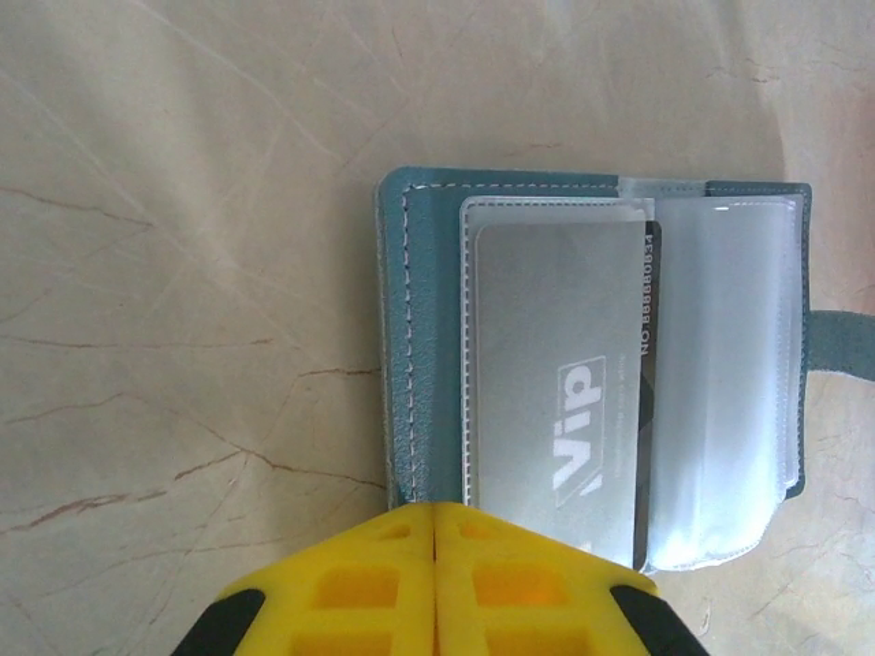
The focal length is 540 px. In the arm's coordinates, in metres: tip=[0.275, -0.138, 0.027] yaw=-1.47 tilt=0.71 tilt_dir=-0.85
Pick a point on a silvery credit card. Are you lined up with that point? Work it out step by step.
Silvery credit card: pixel (563, 304)
Spot straight below the gripper: (401, 512)
Error right in the image ~ 0.030 m
Error up in the image ~ 0.039 m
Image right, in the arm's axes = (cos(yaw), sin(yaw)) = (cos(-1.47), sin(-1.47)) = (0.101, -0.995)
Image up, in the arm's axes = (-sin(yaw), cos(yaw)) = (0.995, 0.101)
Move = error right * image right + error up * image up = 0.030 * (0.101, -0.995) + 0.039 * (0.995, 0.101) = (0.042, -0.026) m
Target = tip + move = (0.275, -0.138) + (0.042, -0.026) = (0.317, -0.164) m
Length of the move = sqrt(0.042**2 + (-0.026)**2) = 0.049 m
Lined up (within 0.02 m)? 0.049 >= 0.02, so no
